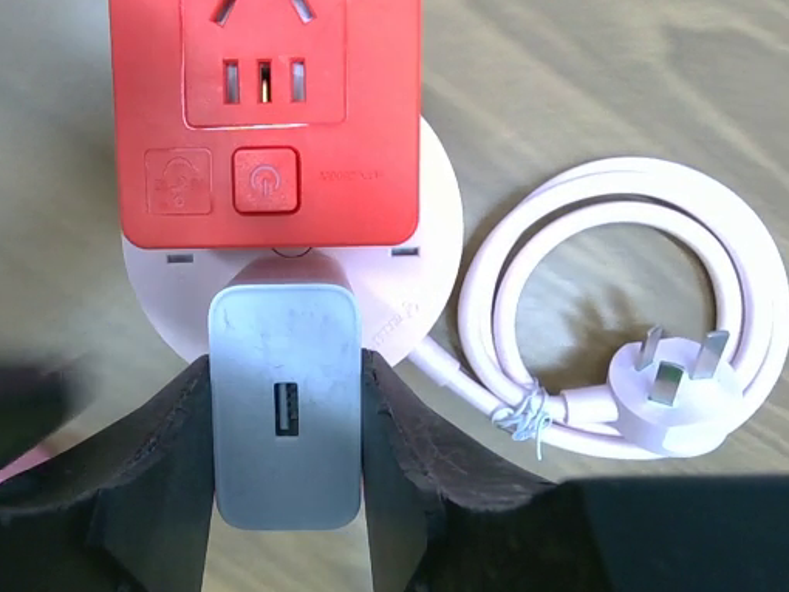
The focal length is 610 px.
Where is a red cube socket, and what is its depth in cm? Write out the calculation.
Pixel: (266, 45)
Endpoints: (115, 92), (420, 86)
Apparent span = sqrt((420 - 115)^2 + (92 - 86)^2) = 305 px
Actual span: about 5.8 cm
Distance = focal length * actual span / apparent span = 610 * 5.8 / 305 = 11.6 cm
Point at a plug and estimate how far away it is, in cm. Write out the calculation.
Pixel: (675, 388)
Endpoints: (656, 329), (694, 454)
Apparent span = sqrt((694 - 656)^2 + (454 - 329)^2) = 131 px
Actual span: about 4.0 cm
Distance = focal length * actual span / apparent span = 610 * 4.0 / 131 = 18.6 cm
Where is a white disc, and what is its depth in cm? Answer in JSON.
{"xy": [399, 283], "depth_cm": 18.0}
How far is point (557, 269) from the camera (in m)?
0.20
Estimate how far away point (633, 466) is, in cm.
21.5
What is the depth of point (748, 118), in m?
0.20
